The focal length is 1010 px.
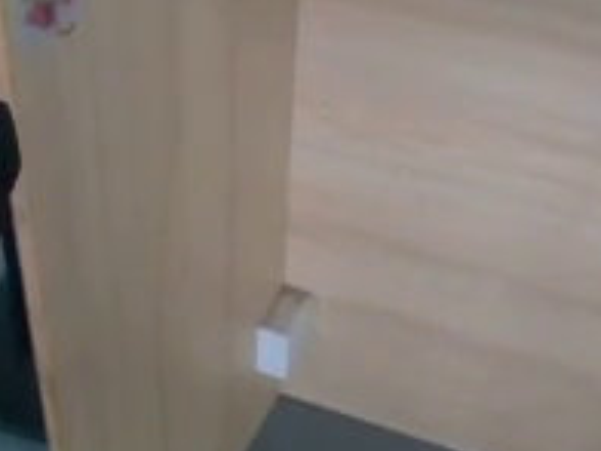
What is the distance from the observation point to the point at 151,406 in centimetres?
105.2

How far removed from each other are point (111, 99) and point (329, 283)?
0.547 meters

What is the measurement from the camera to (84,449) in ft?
3.123

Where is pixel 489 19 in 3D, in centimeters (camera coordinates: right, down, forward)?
(17.9, -19.4, 94.5)

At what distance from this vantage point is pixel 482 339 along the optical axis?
121.2 cm

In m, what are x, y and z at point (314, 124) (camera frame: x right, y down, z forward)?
(0.013, -0.108, 1.096)

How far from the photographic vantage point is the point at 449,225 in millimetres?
1120

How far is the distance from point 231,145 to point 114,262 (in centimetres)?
17.9

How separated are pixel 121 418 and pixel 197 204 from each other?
22.6 centimetres

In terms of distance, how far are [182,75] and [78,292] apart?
199mm

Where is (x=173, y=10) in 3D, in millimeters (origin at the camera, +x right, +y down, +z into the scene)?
(-101, -166, 781)

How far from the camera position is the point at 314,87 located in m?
1.062

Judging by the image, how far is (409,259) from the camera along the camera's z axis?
3.851 feet

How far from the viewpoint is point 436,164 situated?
42.30 inches

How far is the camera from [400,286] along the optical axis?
120.9 centimetres

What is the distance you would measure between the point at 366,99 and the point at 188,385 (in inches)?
14.47

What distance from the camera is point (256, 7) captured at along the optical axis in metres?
0.912
